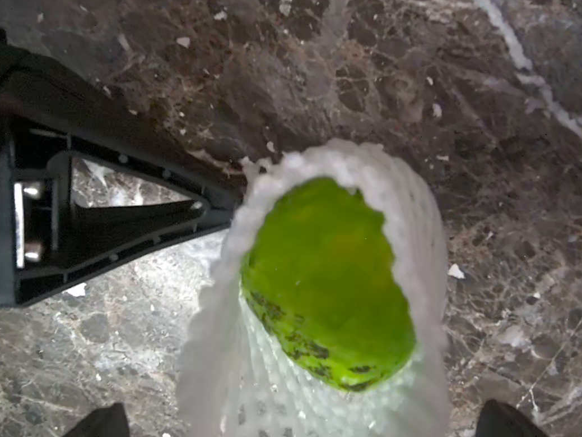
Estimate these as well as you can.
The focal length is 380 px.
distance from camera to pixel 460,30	0.16 metres
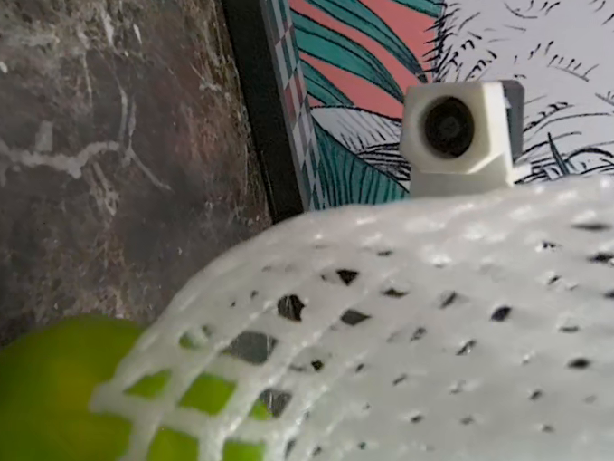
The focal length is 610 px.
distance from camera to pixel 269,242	0.10 metres
